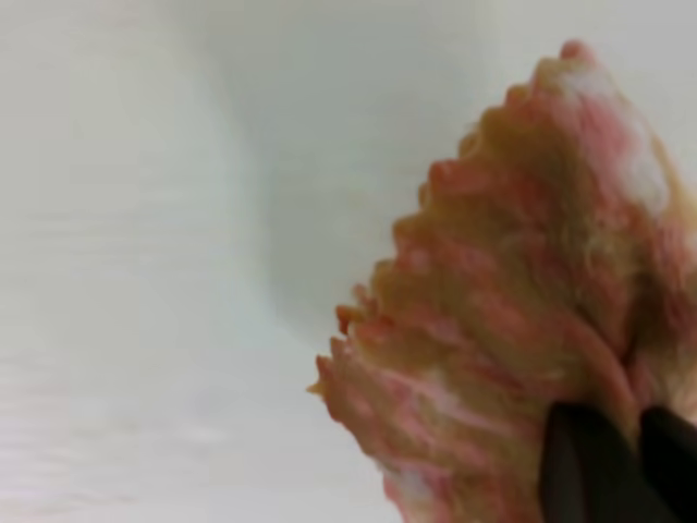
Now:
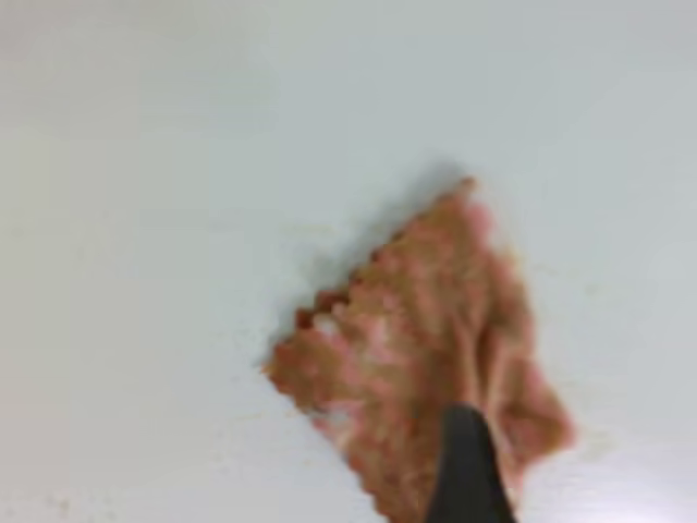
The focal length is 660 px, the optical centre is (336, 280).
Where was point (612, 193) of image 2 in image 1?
out of view
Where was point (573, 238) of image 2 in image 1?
out of view
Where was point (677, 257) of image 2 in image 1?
out of view
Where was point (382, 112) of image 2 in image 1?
out of view
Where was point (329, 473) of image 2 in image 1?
out of view
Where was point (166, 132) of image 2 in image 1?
out of view
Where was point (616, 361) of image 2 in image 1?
out of view
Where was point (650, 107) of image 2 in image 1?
out of view
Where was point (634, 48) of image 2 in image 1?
out of view
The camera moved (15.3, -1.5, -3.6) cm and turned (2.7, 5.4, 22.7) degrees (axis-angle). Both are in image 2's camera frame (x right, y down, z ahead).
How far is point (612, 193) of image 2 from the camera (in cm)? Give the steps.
In image 1: out of view, so can't triangulate
Depth ~ 24.7 cm
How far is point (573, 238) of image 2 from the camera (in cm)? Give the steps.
In image 1: out of view, so can't triangulate
Depth ~ 24.7 cm
